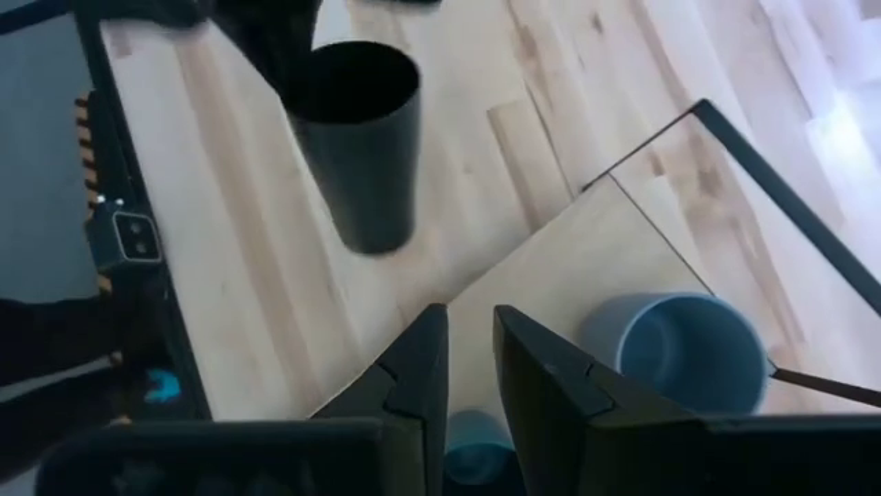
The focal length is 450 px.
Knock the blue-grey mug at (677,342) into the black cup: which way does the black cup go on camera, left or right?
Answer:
Left.
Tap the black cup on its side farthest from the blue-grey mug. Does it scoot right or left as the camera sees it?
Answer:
Right.
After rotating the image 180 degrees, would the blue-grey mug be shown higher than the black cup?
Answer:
Yes.
